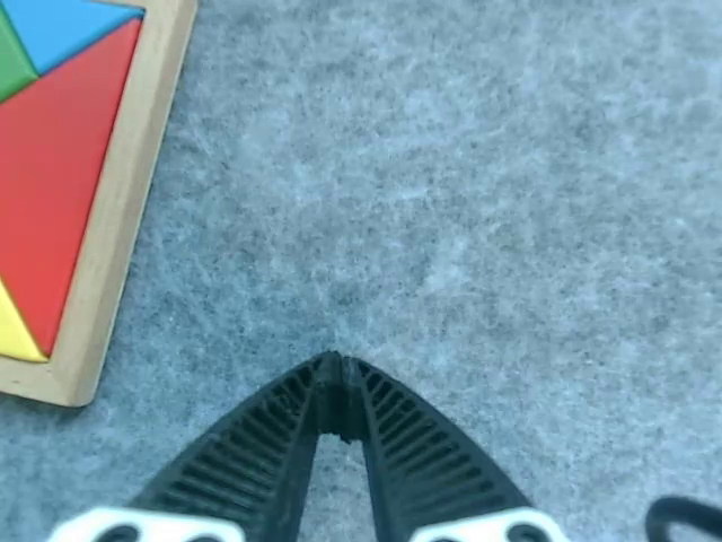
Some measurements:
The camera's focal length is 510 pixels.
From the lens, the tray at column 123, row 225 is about 5.4 in away.
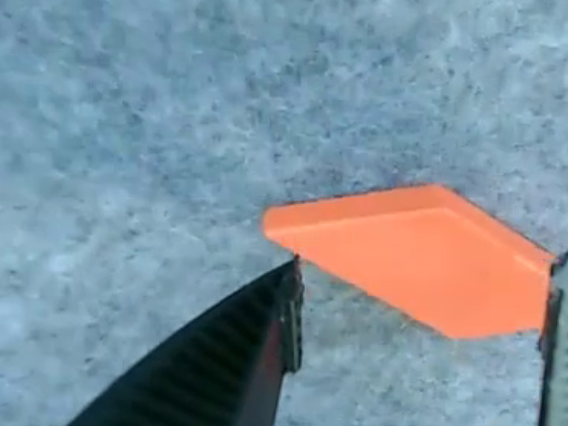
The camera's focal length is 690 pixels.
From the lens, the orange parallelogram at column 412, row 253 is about 5.1 in away.
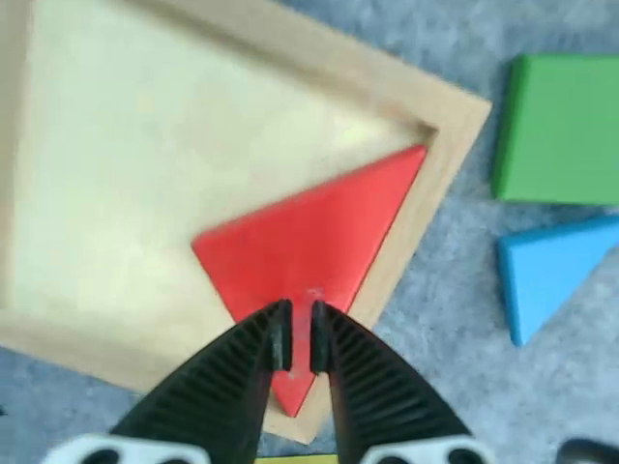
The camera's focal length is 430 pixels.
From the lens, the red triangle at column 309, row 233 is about 4.6 in away.
